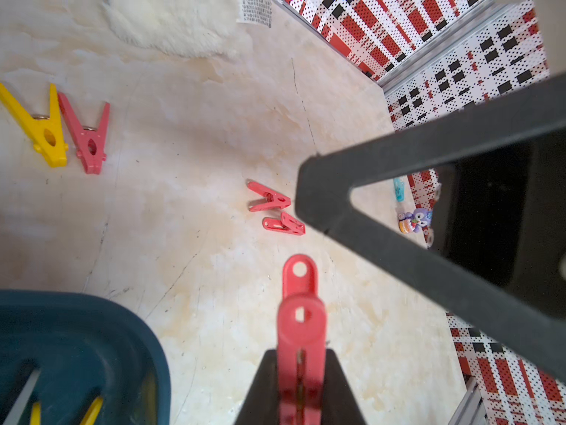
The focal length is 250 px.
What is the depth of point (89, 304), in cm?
11.2
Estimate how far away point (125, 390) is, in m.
0.15
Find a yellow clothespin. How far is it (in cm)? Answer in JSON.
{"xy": [42, 127], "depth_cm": 15.9}
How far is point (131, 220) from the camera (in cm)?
19.0
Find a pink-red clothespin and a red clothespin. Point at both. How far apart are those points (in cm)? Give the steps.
Pink-red clothespin: at (288, 224), depth ≈ 27.1 cm
Red clothespin: at (305, 366), depth ≈ 7.4 cm
Gap in the image plane ≈ 3.9 cm
Depth gap = 27.1 − 7.4 = 19.7 cm
Total distance = √(gap in the image plane² + depth gap²) = √(3.9² + 19.7²) = 20.1 cm
